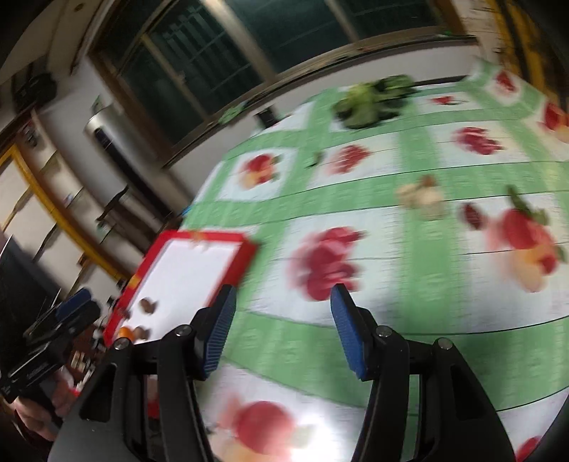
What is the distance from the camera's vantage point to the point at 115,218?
136.1 centimetres

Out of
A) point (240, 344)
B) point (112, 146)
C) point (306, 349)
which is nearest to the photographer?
point (306, 349)

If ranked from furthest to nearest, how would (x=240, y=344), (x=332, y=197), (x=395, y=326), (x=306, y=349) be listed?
1. (x=332, y=197)
2. (x=240, y=344)
3. (x=306, y=349)
4. (x=395, y=326)

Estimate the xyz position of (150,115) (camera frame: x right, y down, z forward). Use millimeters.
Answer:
(-1256, -1138, 1591)

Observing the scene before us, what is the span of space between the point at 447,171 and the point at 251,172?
13.30 inches

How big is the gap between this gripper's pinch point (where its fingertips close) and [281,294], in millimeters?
83

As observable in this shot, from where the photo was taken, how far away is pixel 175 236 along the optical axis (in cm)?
39.8

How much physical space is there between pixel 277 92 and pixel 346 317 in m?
1.400

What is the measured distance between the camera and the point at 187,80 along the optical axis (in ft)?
4.258

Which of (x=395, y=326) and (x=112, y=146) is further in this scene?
(x=112, y=146)

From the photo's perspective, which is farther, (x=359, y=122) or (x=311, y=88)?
(x=311, y=88)

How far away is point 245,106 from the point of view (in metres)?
1.268

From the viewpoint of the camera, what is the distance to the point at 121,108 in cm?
139.5

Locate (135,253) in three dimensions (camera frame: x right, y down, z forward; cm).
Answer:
(-142.2, 19.2, 177.1)

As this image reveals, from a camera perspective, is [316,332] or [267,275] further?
[267,275]

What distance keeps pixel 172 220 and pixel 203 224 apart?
60.40 inches

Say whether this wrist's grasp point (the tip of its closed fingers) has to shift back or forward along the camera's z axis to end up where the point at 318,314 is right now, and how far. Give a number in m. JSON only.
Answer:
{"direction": "forward", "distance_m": 0.043}

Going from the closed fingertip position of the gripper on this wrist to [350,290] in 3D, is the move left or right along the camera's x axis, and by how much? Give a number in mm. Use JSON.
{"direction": "right", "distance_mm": 55}

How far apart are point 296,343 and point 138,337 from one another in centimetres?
24.0

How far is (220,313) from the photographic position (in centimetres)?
8.8

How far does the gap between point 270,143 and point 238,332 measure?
1.227 feet

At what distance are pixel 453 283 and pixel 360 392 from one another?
0.339 feet

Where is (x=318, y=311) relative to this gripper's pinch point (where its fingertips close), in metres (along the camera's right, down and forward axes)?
(0.029, 0.029, 0.045)

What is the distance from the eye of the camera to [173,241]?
41.2 centimetres

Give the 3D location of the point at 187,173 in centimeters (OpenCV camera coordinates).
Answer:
(-90.1, -58.1, 189.6)

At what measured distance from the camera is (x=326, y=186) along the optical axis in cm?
29.7

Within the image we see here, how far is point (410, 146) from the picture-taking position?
0.842 feet
